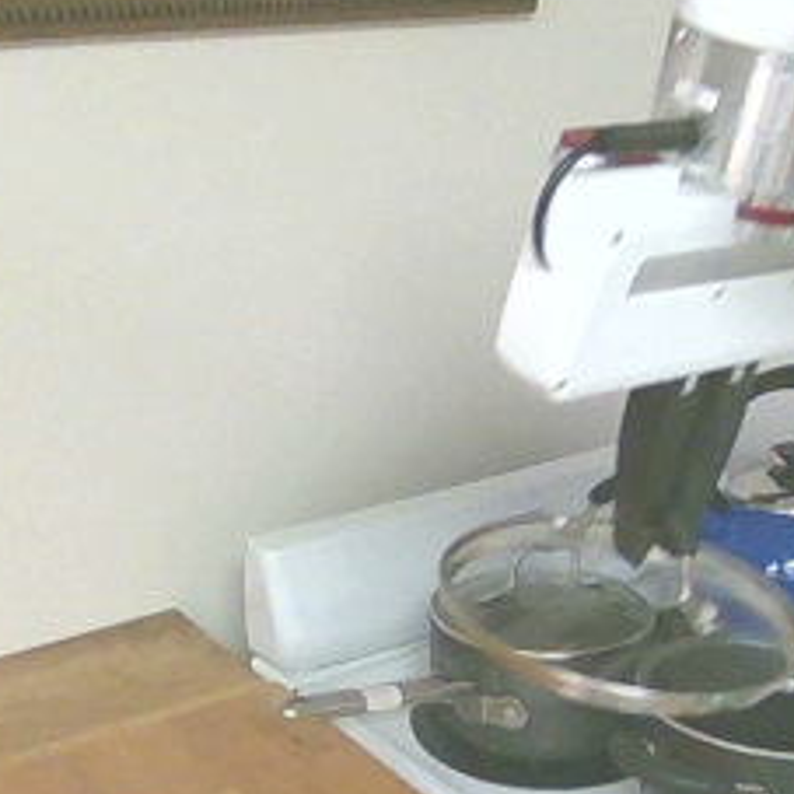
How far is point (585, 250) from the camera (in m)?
0.49
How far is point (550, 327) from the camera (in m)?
0.50
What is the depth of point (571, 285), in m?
0.49
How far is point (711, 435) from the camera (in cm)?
59.2
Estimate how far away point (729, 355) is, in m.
0.56
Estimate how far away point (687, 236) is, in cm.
50.7
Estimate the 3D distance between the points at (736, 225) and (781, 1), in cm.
7.9
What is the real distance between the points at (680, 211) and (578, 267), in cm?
4.4
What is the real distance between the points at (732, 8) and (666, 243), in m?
0.08
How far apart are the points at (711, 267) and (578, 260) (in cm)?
6.9
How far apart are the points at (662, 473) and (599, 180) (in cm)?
14.6
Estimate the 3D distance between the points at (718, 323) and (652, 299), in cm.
4.3
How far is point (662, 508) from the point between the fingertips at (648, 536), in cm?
2.8
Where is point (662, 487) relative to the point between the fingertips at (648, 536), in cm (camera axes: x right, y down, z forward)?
-0.3, -2.0, -3.4
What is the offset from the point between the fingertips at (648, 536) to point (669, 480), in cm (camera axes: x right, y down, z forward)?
0.0, -2.3, -3.4
